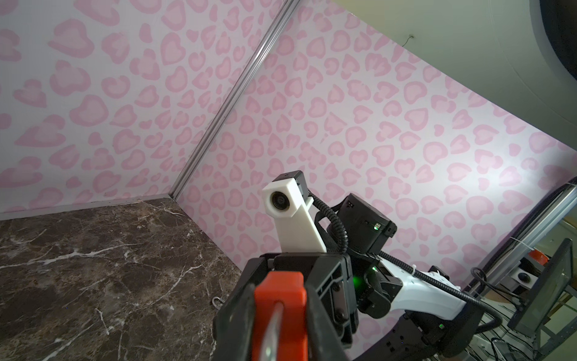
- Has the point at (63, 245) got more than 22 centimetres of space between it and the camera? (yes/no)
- Yes.
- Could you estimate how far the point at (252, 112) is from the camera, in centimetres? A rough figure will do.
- 82 centimetres.
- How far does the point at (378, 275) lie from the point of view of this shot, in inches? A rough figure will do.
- 11 inches.
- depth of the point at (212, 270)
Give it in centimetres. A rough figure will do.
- 66 centimetres.
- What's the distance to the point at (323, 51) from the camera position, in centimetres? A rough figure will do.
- 77 centimetres.
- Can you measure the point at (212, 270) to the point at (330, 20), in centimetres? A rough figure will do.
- 92 centimetres.
